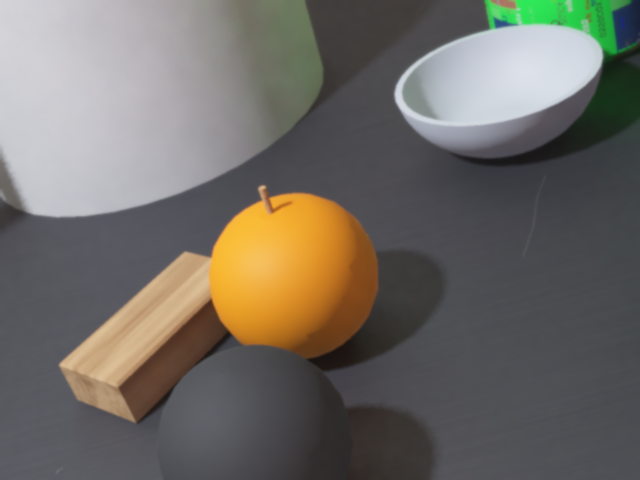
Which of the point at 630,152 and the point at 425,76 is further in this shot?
the point at 425,76

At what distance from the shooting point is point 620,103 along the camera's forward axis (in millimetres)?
460

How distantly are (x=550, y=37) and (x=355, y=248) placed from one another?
0.180 metres

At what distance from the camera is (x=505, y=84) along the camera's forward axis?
48.5 cm

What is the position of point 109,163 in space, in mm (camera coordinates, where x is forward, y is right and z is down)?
(492, -100, -36)

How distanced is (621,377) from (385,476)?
3.14 inches

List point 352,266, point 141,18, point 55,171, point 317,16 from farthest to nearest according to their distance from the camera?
1. point 317,16
2. point 55,171
3. point 141,18
4. point 352,266

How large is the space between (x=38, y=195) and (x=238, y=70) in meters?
0.119

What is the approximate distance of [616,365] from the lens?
0.329m

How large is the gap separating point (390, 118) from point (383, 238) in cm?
10.3

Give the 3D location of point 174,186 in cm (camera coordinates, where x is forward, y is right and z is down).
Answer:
(50.3, -7.0, -2.6)

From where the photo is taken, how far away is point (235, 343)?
0.393 meters

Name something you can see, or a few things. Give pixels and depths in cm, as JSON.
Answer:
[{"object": "block", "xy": [148, 342], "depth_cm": 37.5}]

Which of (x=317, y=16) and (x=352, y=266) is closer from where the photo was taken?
(x=352, y=266)

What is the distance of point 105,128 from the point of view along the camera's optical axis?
0.482 m

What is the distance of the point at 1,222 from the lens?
0.533m

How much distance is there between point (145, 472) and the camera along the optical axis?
34.8 centimetres

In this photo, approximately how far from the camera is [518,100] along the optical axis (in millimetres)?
479
